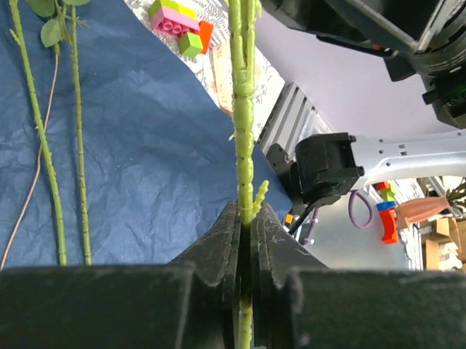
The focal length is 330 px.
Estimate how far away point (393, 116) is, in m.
0.723
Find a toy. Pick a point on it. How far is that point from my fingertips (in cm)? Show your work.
Where the fingertips would meet: pixel (250, 209), depth ≈ 14.9 cm
Toy: pixel (189, 40), depth ≈ 49.0 cm
Ahead = object depth - fingertip depth = 49.0 - 14.9 = 34.1 cm
Right of the fingertips ≈ -9.6 cm
Down from the fingertips ≈ -20.8 cm
Distance = sqrt(ahead^2 + right^2 + down^2) = sqrt(34.1^2 + (-9.6)^2 + (-20.8)^2) = 41.1 cm
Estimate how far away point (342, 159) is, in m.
0.419
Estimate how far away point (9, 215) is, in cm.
27.1
